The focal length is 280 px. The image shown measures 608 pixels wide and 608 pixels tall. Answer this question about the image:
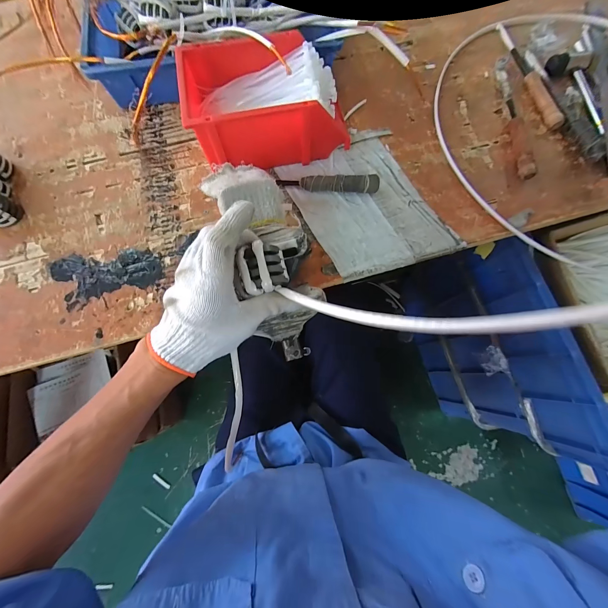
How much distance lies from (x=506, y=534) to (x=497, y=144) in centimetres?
62.3

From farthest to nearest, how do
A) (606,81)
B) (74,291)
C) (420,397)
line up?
(420,397), (606,81), (74,291)

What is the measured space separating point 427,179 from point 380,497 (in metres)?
0.515

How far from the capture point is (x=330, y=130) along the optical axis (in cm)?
44.0

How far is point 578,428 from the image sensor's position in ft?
1.856

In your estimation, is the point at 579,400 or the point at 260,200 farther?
the point at 579,400

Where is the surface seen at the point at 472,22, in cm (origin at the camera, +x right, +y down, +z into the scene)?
(37.9, -63.4, 62.1)

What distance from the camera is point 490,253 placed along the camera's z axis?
681 millimetres

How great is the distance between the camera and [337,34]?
18.73 inches

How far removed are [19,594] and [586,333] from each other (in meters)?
0.857

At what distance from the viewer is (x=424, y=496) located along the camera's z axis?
305 mm

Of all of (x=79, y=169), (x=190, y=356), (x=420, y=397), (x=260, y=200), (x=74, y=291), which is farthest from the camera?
(x=420, y=397)

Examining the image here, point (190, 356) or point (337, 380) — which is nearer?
point (190, 356)

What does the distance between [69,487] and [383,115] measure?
71.0 cm

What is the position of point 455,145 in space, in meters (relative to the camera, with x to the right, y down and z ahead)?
(0.290, -0.304, 0.530)

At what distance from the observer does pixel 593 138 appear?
1.727 feet

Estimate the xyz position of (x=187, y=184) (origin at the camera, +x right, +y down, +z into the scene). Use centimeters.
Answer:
(-20.8, -21.3, 49.4)

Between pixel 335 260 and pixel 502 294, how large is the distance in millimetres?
473

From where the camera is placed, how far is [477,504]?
265 millimetres

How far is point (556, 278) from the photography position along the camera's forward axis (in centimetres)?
59.3

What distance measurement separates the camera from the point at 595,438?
0.533 meters

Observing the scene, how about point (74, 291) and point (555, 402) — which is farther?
point (555, 402)

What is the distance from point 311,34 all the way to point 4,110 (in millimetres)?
616
